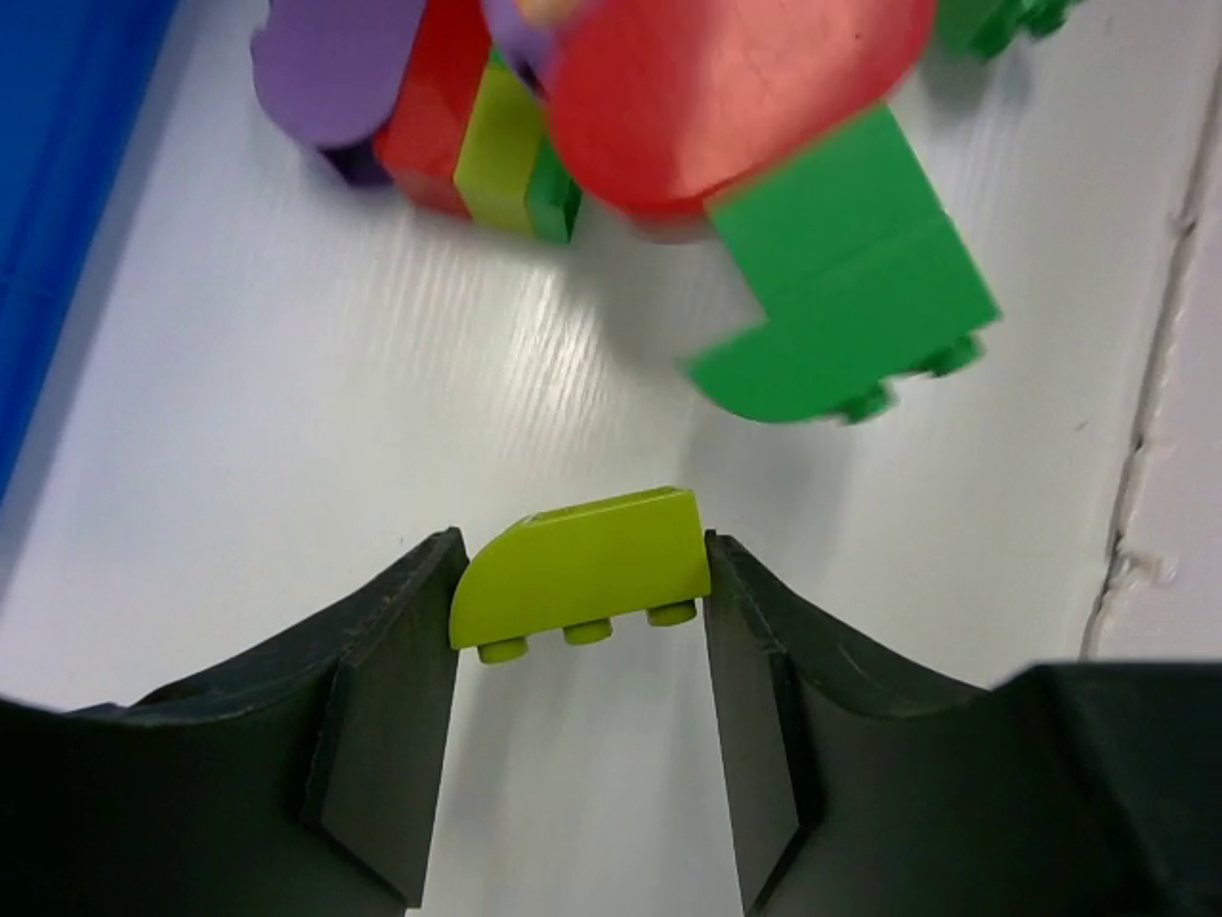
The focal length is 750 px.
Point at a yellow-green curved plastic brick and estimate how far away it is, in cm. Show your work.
Pixel: (583, 564)
Edges: (452, 602), (702, 548)
Span in pixels = √((702 - 452)² + (602 - 548)²) = 256 px
Physical span ≈ 4.4 cm
Distance = focal length × physical span / span in pixels = 750 × 4.4 / 256 = 12.9 cm
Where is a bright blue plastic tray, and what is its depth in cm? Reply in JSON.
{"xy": [79, 58], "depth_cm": 19.8}
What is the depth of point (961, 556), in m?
0.21
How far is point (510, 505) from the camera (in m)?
0.21
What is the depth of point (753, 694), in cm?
9.9
